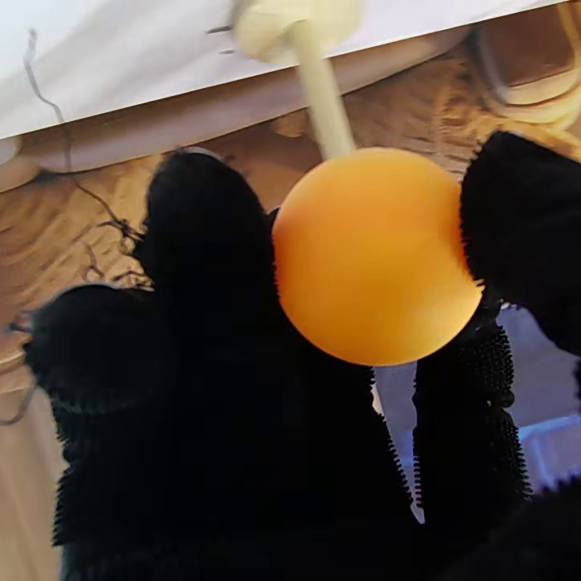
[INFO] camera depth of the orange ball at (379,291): 3 inches
